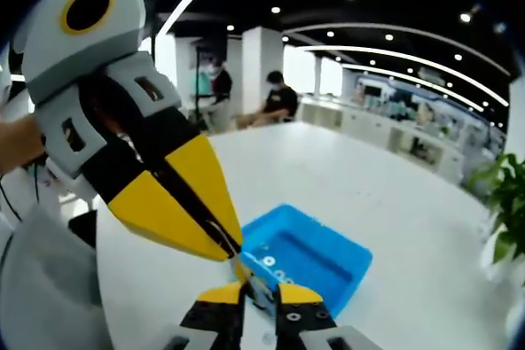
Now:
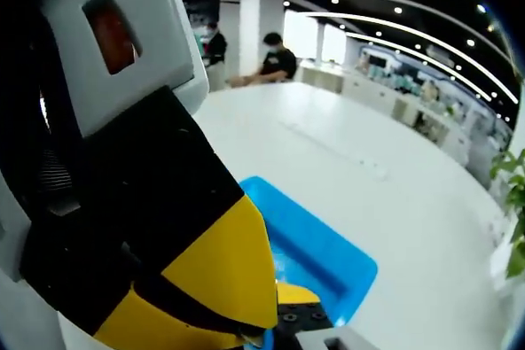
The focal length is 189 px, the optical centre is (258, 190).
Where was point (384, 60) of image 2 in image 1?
[379, 89]
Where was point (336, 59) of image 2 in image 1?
[334, 92]
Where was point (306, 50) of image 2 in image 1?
[305, 85]
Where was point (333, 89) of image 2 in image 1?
[333, 123]
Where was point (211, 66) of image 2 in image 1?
[217, 103]
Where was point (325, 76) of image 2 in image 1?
[325, 111]
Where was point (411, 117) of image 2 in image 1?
[407, 143]
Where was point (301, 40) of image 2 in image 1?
[300, 75]
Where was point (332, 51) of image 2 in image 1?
[329, 84]
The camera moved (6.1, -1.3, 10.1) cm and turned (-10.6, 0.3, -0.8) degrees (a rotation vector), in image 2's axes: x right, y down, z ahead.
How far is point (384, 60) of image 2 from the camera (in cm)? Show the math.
Match in image 1: (379, 89)
Lens distortion: too large to triangulate
Estimated depth ≈ 294.5 cm
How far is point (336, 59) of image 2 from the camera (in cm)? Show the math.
Match in image 1: (334, 92)
Lens distortion: too large to triangulate
Estimated depth ≈ 424.8 cm
